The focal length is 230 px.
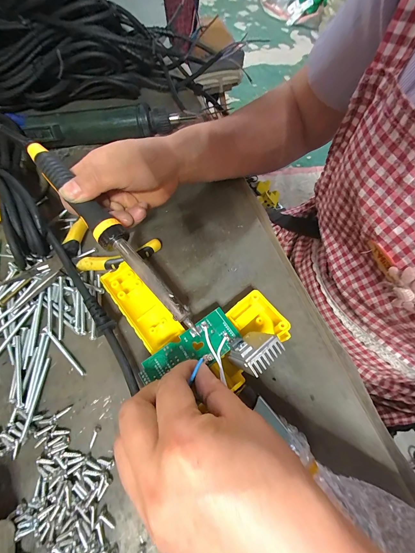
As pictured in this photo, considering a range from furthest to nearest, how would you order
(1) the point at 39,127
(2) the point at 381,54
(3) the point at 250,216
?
1. (1) the point at 39,127
2. (3) the point at 250,216
3. (2) the point at 381,54

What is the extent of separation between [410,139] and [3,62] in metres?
0.52

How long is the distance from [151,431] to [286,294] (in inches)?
6.61

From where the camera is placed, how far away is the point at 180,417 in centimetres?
11.2

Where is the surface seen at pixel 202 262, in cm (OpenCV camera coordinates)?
(-0.6, -1.6, 25.2)

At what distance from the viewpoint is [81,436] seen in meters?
0.19

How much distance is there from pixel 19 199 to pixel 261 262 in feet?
0.83

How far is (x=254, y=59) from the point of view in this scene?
1764 mm

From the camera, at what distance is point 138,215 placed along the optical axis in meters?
0.22

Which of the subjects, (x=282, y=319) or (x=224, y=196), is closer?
(x=282, y=319)

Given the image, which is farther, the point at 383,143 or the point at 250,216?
the point at 250,216

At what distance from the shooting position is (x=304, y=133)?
29.6 centimetres

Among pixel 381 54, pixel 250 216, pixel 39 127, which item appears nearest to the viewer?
pixel 381 54

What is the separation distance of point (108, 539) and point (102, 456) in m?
0.05

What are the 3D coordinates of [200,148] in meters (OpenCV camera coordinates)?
(-0.007, -0.133, 0.241)

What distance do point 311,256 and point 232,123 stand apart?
193 mm

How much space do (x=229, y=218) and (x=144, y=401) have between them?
21.0cm

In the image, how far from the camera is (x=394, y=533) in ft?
0.49

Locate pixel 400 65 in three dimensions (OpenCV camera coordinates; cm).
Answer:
(13.0, -14.3, 15.4)

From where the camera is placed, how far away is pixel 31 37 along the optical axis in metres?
0.33

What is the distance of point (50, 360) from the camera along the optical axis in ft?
0.71

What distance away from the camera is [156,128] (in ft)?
1.09

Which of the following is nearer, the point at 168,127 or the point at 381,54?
the point at 381,54
